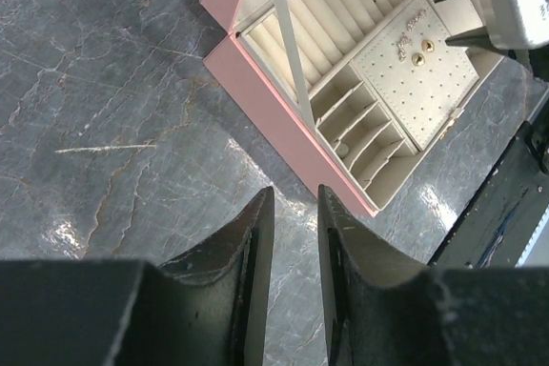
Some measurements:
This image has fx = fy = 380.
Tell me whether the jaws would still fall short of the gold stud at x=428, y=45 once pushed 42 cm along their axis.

No

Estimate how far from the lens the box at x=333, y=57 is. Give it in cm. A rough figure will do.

Roughly 29 cm

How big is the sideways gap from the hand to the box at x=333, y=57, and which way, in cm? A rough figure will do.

Right 3 cm

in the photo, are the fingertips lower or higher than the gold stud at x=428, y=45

Lower

